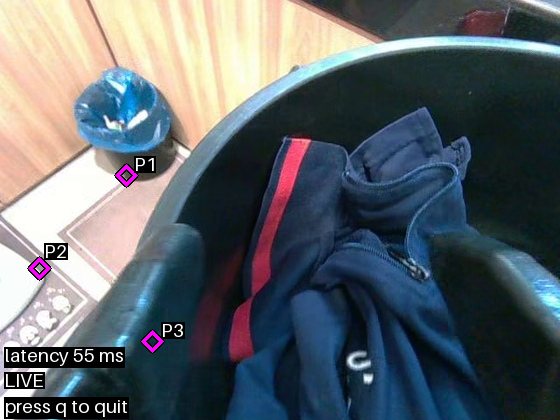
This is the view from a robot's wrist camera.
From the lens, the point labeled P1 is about 1101 mm away.
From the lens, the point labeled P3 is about 63 mm away.
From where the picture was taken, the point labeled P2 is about 972 mm away.
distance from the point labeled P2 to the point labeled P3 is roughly 1138 mm
